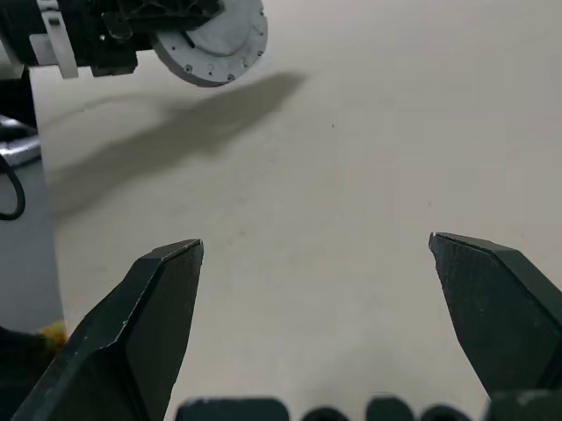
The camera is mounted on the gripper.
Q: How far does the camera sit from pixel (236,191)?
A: About 23.2 centimeters
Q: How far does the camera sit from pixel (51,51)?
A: About 22.1 centimeters
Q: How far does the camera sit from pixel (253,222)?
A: About 21.3 centimeters
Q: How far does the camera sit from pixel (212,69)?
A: About 26.3 centimeters
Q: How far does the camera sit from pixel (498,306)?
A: About 7.3 centimeters
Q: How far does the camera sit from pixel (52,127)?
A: About 30.9 centimeters
